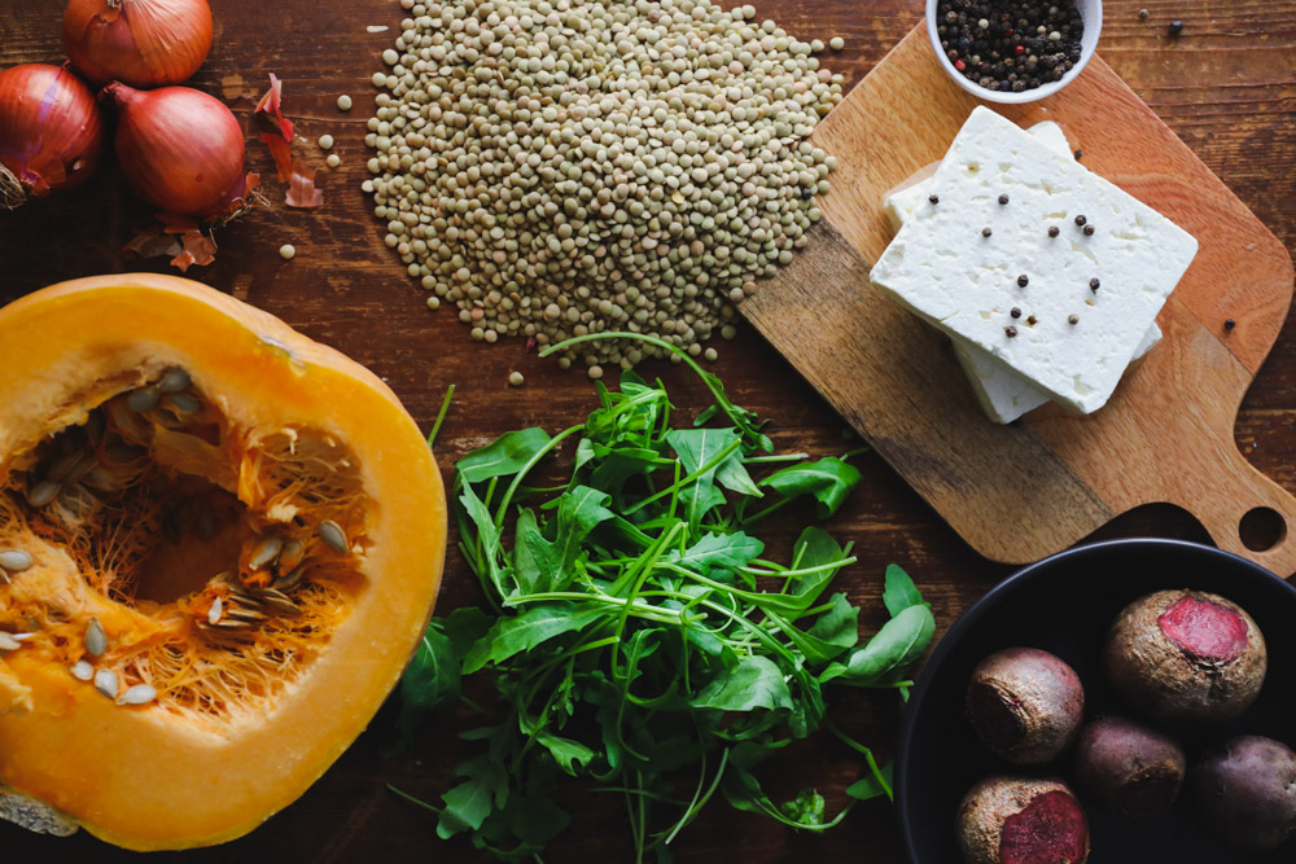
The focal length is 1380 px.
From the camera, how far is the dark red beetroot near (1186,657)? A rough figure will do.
22 inches
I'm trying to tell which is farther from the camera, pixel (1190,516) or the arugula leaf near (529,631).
Pixel (1190,516)
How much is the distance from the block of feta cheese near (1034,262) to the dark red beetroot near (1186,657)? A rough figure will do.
7 inches
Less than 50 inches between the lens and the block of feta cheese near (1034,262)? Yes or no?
Yes
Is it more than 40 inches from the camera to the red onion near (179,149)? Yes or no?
No
